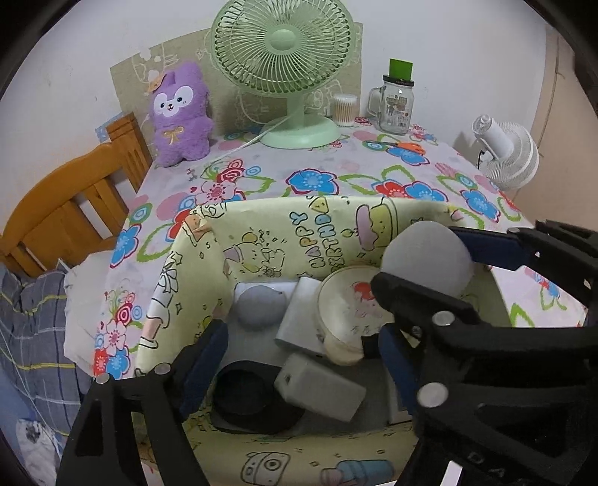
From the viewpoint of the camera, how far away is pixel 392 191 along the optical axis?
0.995 ft

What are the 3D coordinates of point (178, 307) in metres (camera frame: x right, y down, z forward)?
(-0.070, 0.026, 0.115)

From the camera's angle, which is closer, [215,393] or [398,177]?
[215,393]

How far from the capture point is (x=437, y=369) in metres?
0.049

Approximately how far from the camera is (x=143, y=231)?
0.281 metres

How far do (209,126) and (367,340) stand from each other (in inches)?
18.22

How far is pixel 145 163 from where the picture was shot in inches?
16.47

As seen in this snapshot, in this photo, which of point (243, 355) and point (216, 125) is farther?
point (216, 125)

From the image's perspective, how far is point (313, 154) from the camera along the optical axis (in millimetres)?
375

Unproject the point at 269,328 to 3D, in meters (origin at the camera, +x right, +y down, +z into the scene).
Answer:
(-0.026, 0.055, 0.183)

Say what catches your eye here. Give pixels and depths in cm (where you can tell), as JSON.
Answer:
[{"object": "yellow box", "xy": [262, 239], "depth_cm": 16.1}, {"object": "gray charger", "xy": [320, 391], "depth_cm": 12.0}, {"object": "black ring", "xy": [249, 400]}, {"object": "round cream tin", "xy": [350, 310], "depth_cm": 15.0}, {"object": "white block", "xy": [299, 318], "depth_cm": 16.1}, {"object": "jar", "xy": [396, 107], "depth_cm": 38.9}]

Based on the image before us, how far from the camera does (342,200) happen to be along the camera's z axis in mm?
141

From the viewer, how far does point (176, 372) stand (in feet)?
0.217

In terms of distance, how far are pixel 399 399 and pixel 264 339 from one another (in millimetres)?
115

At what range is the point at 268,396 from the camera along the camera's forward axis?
0.138 meters

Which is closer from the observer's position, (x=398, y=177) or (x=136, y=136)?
(x=398, y=177)

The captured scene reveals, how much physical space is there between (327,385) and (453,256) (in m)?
0.101

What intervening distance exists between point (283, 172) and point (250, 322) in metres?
0.246
